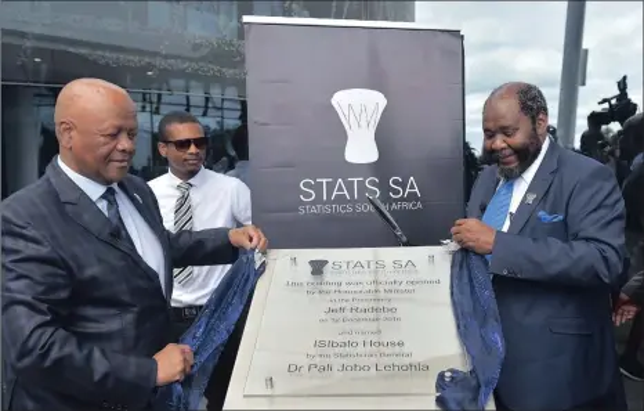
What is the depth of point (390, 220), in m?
2.183
